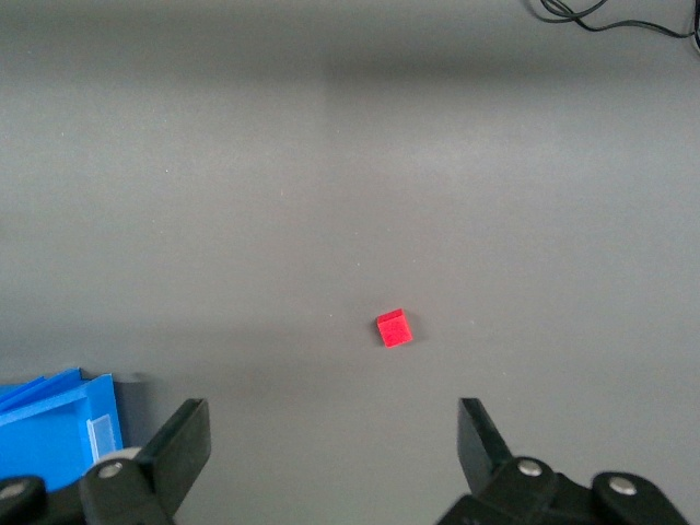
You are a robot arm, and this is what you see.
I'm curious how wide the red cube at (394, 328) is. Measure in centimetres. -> 3.9 centimetres
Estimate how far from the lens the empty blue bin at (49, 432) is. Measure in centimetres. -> 59.8 centimetres
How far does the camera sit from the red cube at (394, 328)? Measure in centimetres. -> 54.7 centimetres
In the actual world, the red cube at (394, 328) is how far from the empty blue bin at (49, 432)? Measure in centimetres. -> 51.3 centimetres
